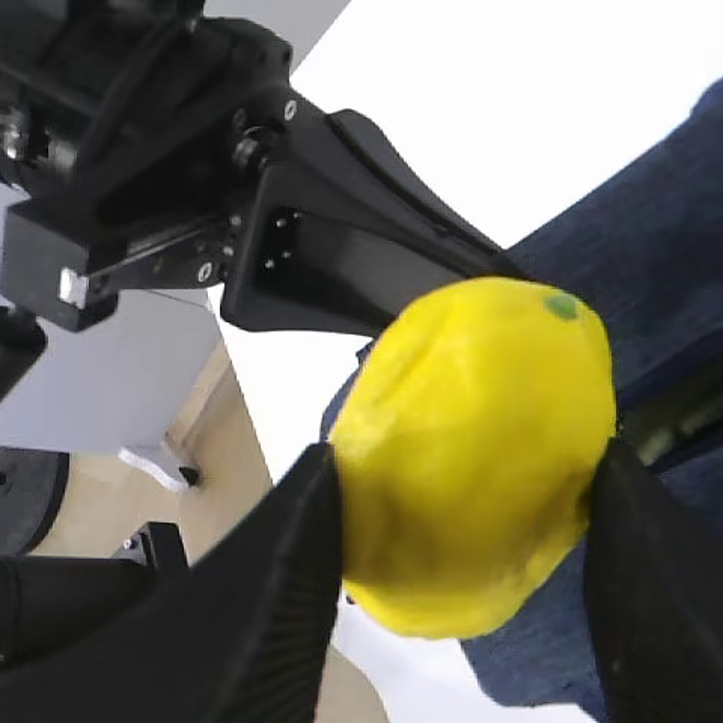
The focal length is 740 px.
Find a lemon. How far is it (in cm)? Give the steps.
Pixel: (473, 430)
Edges: (414, 635), (516, 280)
Size in the image = √((516 − 414)² + (635 − 280)²) = 369 px
Actual size ≈ 6.0 cm
Distance from the camera = focal length × actual size ÷ size in the image = 740 × 6.0 ÷ 369 = 12.0 cm
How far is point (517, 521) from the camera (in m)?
0.113
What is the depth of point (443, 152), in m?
0.499
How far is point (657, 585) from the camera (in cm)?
8.0
